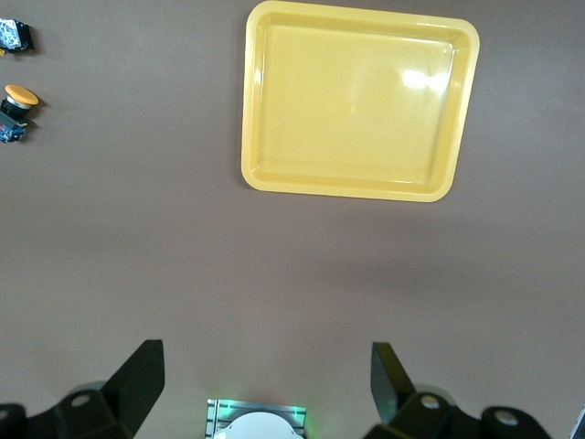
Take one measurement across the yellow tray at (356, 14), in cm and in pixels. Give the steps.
Physical span ≈ 33.5 cm
Edges: (243, 93), (466, 114)
Span in the image = √((466 - 243)² + (114 - 93)²) = 224 px
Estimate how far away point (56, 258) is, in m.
0.600
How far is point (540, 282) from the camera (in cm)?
63.9
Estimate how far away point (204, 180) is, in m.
0.571
